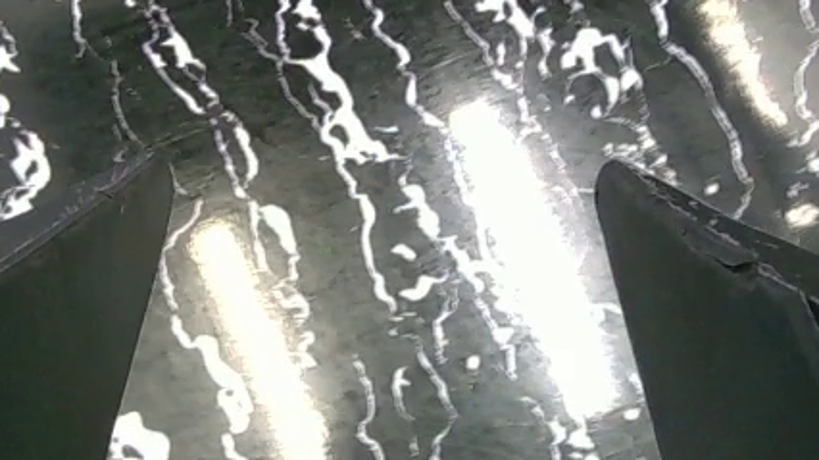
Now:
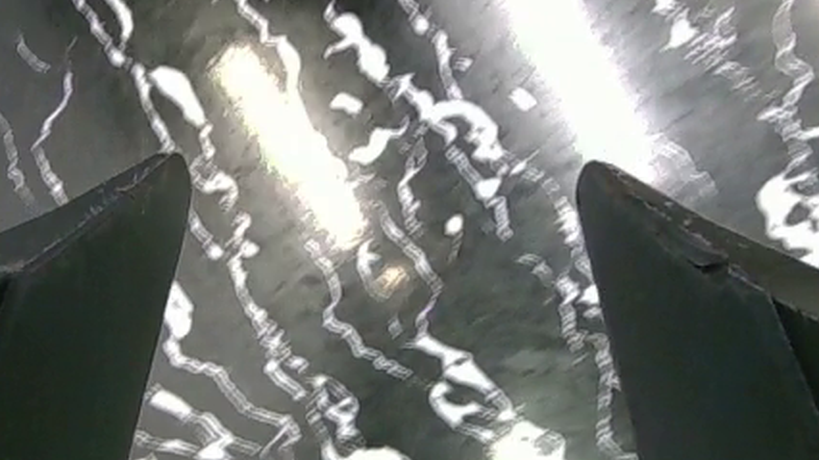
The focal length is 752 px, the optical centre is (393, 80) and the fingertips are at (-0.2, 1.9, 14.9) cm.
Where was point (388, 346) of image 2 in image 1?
out of view
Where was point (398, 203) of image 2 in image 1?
[432, 338]
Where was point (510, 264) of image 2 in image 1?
[513, 403]
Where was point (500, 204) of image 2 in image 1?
[510, 350]
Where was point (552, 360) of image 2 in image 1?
out of view
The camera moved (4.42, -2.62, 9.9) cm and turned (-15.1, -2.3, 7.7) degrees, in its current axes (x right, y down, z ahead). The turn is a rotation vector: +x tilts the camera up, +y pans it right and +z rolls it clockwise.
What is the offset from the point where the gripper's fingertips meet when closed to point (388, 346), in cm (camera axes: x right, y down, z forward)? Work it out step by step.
Same point in image 1: out of view, so can't triangulate
Depth by eye ≈ 32.2 cm
Right of the camera = (x - centre x) * depth / focal length = (388 - 393) * 32.2 / 752 = -0.2 cm
Down from the camera = (y - centre y) * depth / focal length = (346 - 80) * 32.2 / 752 = 11.4 cm
Offset = (right, down, depth) - fingertips = (-0.2, 11.4, 32.2) - (-0.2, 1.9, 14.9) = (0.0, 9.5, 17.3) cm
Would closing now pinch that exact spot? no
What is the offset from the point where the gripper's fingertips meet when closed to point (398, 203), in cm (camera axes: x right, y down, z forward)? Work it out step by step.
Same point in image 1: (432, 338)
Lens distortion: small
Without the rotation = (432, 338) rotated by (15.1, 2.3, -7.7) degrees = (479, 122)
Disparity in x = 479 - 398 = 81 px
Pixels from centre = 479 - 393 = 86 px
Depth = (focal length * move right - pixels from centre * move ahead) / disparity = (752 * 4.42 - 86 * 9.9) / 81 = (3323.84 - 851.4) / 81 = 2472.44 / 81 = 30.5 cm
Right of the camera = (x - centre x) * depth / focal length = (398 - 393) * 30.5 / 752 = 0.2 cm
Down from the camera = (y - centre y) * depth / focal length = (203 - 80) * 30.5 / 752 = 5.0 cm
Offset = (right, down, depth) - fingertips = (0.2, 5.0, 30.5) - (-0.2, 1.9, 14.9) = (0.4, 3.1, 15.6) cm
Would closing now pinch that exact spot? no
